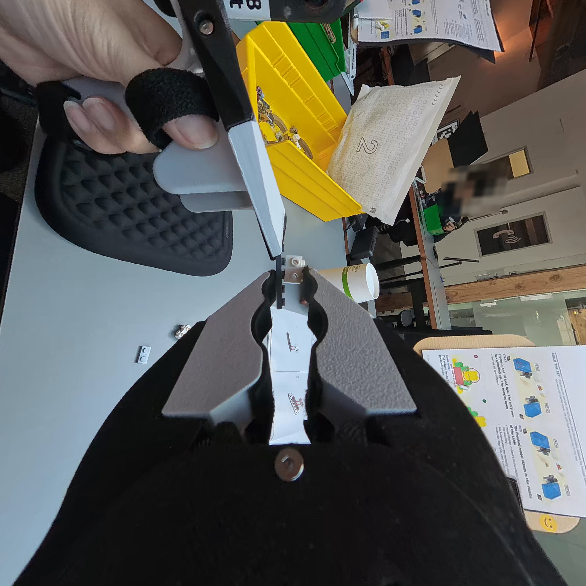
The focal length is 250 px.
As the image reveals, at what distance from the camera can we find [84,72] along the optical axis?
4.67 inches

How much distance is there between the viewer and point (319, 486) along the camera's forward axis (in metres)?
0.047

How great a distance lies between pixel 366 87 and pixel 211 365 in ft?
2.186

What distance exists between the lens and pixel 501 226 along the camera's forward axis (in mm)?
3865

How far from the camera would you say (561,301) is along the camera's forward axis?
3.239m

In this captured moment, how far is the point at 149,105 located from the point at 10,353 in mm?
193

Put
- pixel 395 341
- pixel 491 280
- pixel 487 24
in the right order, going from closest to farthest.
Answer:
1. pixel 395 341
2. pixel 487 24
3. pixel 491 280

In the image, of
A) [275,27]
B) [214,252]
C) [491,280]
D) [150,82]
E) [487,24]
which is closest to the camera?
[150,82]

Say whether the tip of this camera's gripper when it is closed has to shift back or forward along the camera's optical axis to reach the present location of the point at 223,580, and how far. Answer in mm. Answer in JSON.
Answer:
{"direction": "back", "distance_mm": 116}

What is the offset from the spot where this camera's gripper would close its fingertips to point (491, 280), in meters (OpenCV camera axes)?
(1.898, -0.102, 2.191)

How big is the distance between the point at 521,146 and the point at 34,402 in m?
5.760

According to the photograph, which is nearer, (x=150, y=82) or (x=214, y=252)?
(x=150, y=82)

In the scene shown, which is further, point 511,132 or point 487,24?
point 511,132

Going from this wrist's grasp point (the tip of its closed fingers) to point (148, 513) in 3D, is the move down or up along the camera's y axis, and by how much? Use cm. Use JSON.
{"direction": "down", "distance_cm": 5.2}

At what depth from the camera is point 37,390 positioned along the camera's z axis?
0.178 m

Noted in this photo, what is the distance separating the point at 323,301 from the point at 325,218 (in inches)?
19.88

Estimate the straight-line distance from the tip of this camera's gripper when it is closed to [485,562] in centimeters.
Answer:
13.1

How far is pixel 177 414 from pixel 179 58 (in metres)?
0.175

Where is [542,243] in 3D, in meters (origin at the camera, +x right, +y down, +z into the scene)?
(3.634, -0.721, 3.576)

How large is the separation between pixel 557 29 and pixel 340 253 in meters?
7.493

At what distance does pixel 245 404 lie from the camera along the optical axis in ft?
0.226

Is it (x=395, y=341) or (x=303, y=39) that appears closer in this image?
(x=395, y=341)

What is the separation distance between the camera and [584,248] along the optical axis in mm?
3323

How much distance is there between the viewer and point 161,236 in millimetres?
252

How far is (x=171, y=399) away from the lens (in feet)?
0.219

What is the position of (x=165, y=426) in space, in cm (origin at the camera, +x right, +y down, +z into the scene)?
(-3.1, 3.3, 6.1)

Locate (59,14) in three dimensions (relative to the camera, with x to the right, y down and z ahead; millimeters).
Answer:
(-94, -113, 100)
